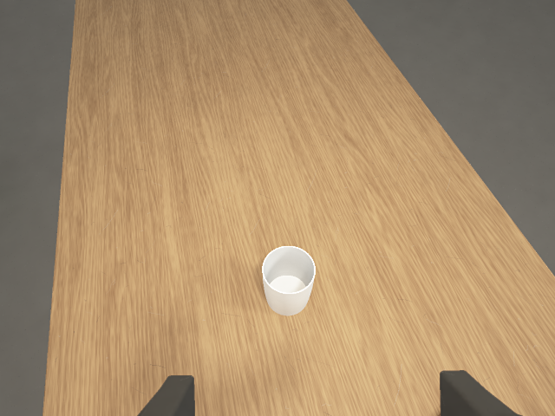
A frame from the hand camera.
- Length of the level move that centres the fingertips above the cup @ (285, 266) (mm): 196
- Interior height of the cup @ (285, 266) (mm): 77
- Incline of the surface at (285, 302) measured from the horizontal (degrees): 89
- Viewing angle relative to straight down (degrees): 36
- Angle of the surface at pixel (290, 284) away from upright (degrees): 90
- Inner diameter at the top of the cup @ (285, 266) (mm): 63
